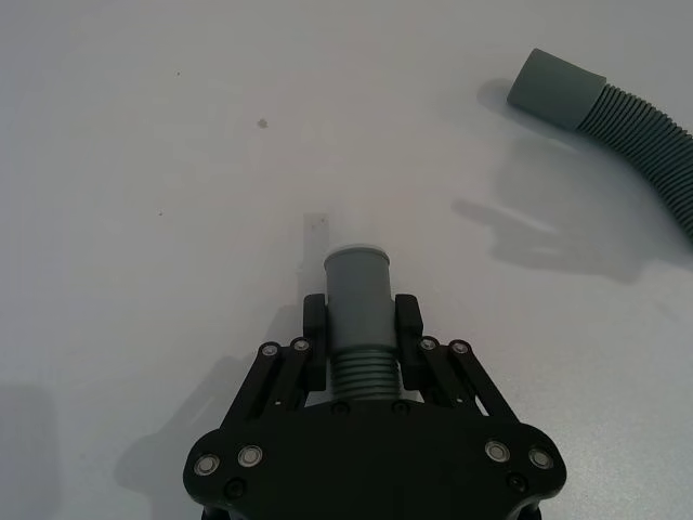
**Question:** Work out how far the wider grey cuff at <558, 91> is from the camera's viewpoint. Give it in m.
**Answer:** 0.217 metres

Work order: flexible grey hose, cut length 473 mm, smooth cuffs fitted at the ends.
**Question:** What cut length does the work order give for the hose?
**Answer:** 473 mm

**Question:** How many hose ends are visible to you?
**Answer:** Two hose ends are visible.

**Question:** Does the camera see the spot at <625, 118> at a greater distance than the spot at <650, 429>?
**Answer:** yes

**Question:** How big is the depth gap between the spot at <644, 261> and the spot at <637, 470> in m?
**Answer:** 0.043 metres

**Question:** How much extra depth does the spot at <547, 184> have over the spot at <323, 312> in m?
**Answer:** 0.064 metres

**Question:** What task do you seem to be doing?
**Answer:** I seem to be handling a hose by its end, perhaps to move it or connect it.

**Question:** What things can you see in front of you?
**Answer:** I can see my black gripper, a grey hose end held in its jaws, and another grey ribbed hose end over a pale surface.

